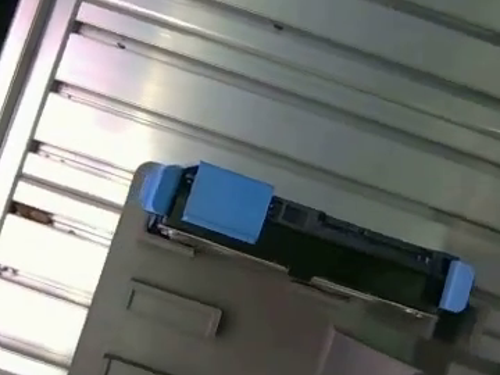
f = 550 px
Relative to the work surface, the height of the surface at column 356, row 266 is 0.155 m.
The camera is 0.341 m above the work surface.
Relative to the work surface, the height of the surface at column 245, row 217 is 0.160 m.
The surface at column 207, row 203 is 0.160 m above the work surface.
